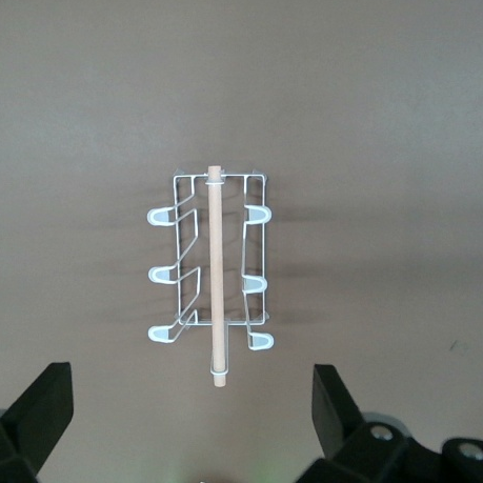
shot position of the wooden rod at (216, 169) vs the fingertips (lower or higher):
higher
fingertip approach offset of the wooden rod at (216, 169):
27.1 centimeters
